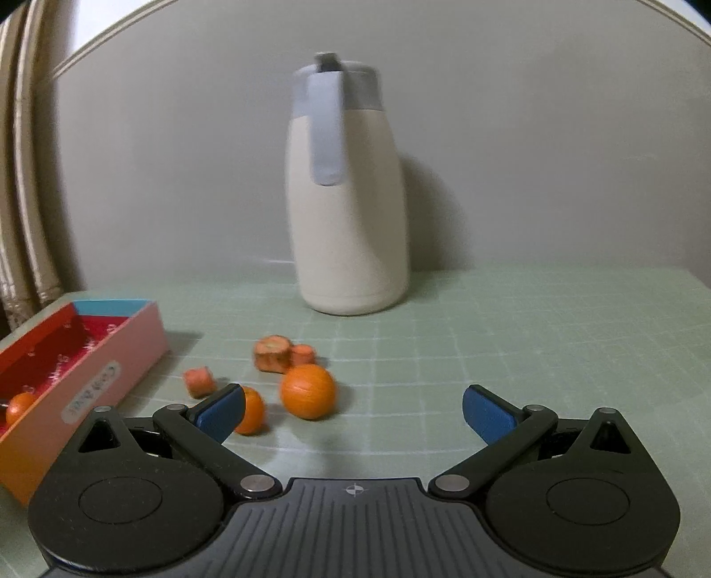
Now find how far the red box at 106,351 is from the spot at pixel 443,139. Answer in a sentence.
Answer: They're about 46.3 centimeters apart.
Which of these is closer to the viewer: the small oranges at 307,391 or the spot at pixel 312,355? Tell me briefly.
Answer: Closer: the small oranges at 307,391
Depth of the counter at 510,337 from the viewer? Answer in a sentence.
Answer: It's roughly 28.8 centimeters from the lens.
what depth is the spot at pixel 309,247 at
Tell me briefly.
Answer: Looks like 33.5 centimeters.
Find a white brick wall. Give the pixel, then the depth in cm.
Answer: I can't spot any white brick wall.
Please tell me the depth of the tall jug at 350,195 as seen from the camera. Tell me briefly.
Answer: Roughly 29.6 centimeters from the viewpoint.
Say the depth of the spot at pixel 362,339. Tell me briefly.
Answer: Roughly 31.5 centimeters from the viewpoint.
